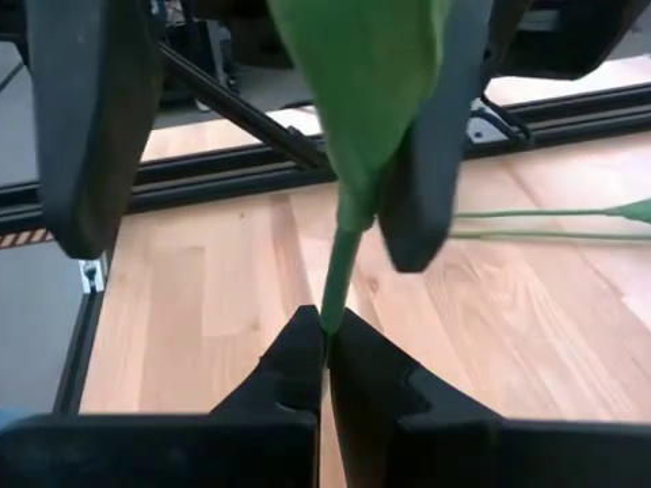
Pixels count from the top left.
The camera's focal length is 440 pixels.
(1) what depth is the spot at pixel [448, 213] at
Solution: Approx. 5.2 cm.
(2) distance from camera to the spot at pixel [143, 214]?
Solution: Approx. 45.3 cm.
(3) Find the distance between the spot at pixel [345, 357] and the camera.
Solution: Approx. 8.3 cm.
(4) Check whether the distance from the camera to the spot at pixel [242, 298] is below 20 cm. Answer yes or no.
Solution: No.
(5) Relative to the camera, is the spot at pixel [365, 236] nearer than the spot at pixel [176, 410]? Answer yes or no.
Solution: No.
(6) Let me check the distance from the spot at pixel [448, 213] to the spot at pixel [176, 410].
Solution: Approx. 29.6 cm.
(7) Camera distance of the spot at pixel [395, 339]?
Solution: Approx. 33.4 cm.
